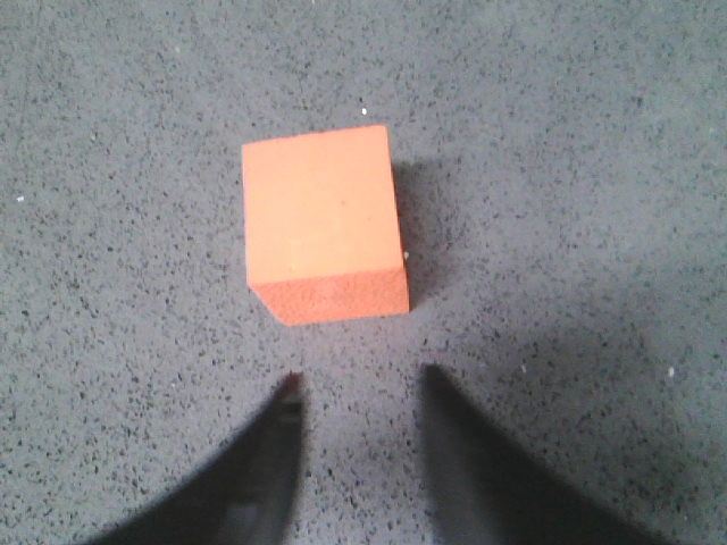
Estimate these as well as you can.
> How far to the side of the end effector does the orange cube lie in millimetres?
The left-right offset of the orange cube with respect to the end effector is 18 millimetres to the left.
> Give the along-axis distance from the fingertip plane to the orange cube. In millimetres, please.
Along where the gripper points, the separation between its tips and the orange cube is 106 millimetres.
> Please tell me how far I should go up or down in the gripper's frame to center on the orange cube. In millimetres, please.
To line the gripper up with the orange cube in its own frame, it must move 10 millimetres up.
